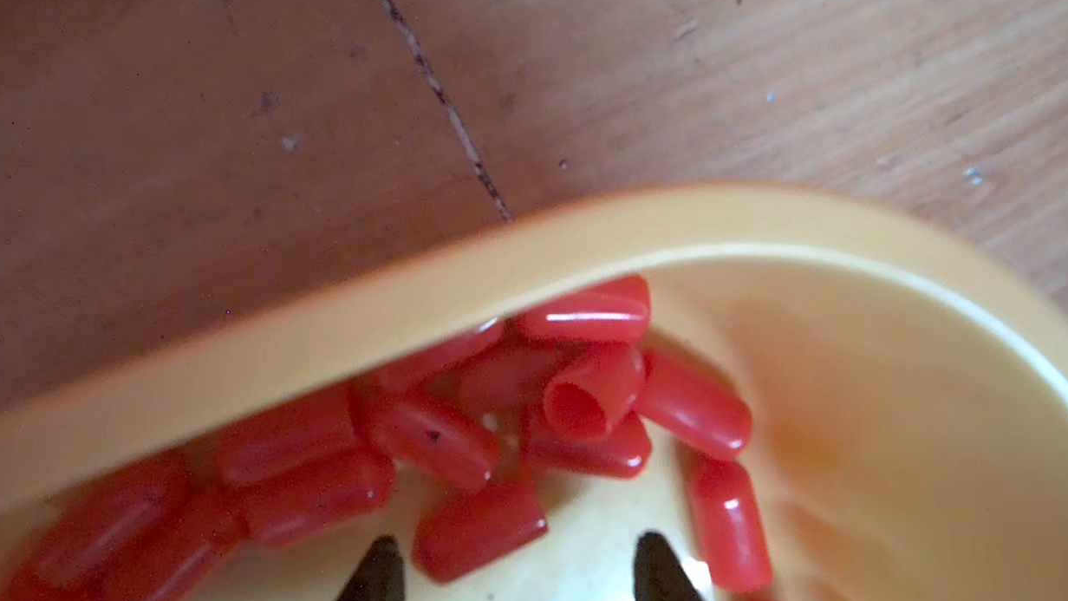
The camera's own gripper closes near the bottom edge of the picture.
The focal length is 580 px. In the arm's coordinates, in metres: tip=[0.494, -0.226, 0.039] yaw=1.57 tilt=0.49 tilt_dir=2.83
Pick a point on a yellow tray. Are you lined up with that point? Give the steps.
Yellow tray: at (974, 564)
Going straight down, the gripper lands at: (509, 546)
Error right in the image ≈ 0.056 m
Error up in the image ≈ 0.010 m, after correcting for the viewing angle (in raw pixels, the point is below the landing spot)
Image right, in the arm's axes = (cos(yaw), sin(yaw)) = (cos(1.57), sin(1.57)) = (0.001, 1.000)
Image up, in the arm's axes = (-sin(yaw), cos(yaw)) = (-1.000, 0.001)
Move = error right × image right + error up × image up = 0.056 × (0.001, 1.000) + 0.010 × (-1.000, 0.001) = (-0.010, 0.056) m
New position = tip + move = (0.494, -0.226) + (-0.010, 0.056) = (0.484, -0.170) m
Distance to move = √((-0.010)² + 0.056²) = 0.057 m
Lined up (within 0.02 m)? 0.057 ≥ 0.02, so no
